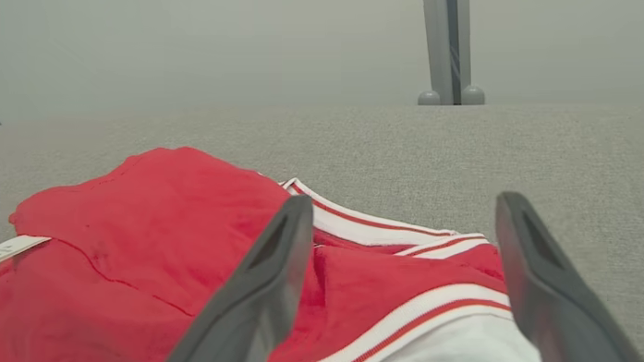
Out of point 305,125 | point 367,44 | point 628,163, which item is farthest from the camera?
point 367,44

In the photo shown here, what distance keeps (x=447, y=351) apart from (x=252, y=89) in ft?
2.394

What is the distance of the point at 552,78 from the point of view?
0.674 meters

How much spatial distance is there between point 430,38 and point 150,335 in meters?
0.609

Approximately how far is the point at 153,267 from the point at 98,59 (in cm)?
75.8

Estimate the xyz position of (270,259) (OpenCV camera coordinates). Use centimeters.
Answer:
(-0.9, 1.5, 8.8)

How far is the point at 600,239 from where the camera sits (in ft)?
0.843

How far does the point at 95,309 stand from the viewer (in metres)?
0.232

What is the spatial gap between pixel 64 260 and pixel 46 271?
12 millimetres

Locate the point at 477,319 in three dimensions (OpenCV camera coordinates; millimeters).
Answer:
(64, 58, 184)

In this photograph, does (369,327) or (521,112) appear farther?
(521,112)

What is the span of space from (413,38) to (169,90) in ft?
1.558

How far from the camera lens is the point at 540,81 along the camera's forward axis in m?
0.684

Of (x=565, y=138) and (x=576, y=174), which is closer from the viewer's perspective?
(x=576, y=174)

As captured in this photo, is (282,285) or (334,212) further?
(334,212)

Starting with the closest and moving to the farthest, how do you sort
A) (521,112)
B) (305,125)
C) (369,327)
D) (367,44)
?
(369,327)
(521,112)
(305,125)
(367,44)

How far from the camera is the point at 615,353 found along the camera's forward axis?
61 mm

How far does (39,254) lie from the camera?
0.273 m

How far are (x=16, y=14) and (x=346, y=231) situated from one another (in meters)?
0.886

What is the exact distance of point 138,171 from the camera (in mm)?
386

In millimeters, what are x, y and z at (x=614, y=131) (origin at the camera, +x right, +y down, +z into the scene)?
(248, -42, 352)

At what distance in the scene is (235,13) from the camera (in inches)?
30.18

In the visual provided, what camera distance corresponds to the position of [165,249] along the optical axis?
29.1cm
